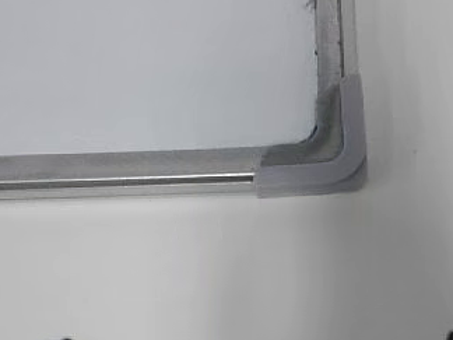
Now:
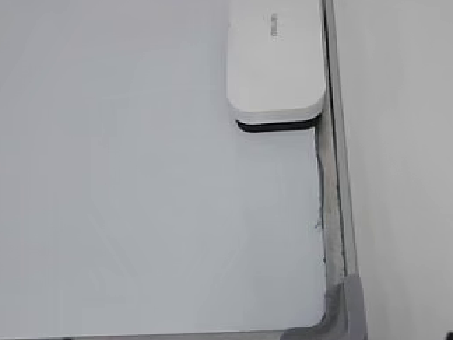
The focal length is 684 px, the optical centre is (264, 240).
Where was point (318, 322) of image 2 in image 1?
[307, 136]
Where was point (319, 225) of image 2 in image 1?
[310, 4]
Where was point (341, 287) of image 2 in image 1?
[337, 91]
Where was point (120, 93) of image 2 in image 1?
out of view
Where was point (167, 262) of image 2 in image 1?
[117, 55]
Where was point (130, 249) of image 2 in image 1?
[69, 37]
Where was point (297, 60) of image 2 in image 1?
out of view
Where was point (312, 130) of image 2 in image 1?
out of view
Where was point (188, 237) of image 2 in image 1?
[141, 19]
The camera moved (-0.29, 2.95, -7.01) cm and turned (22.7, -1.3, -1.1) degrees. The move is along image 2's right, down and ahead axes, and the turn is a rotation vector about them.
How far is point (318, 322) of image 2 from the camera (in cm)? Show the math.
Match in image 1: (307, 136)
Lens distortion: small
Corrected for the turn = (307, 136) rotated by (-22.7, 1.3, 1.1) degrees = (323, 412)
Disparity in y = 412 − 322 = 90 px
Pixels from centre = 412 − 240 = 172 px
Depth = (focal length × move down − pixels from centre × move ahead) / disparity = (684 × 2.95 − 172 × (-7.01)) / 90 = (2017.8 − (-1205.72)) / 90 = 3223.52 / 90 = 35.8 cm
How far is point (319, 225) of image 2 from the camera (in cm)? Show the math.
Match in image 1: (310, 4)
Lens distortion: small
Corrected for the turn = (310, 4) rotated by (-22.7, 1.3, 1.1) degrees = (325, 285)
Disparity in y = 285 − 225 = 60 px
Pixels from centre = 285 − 240 = 45 px
Depth = (focal length × move down − pixels from centre × move ahead) / disparity = (684 × 2.95 − 45 × (-7.01)) / 60 = (2017.8 − (-315.45)) / 60 = 2333.25 / 60 = 38.9 cm
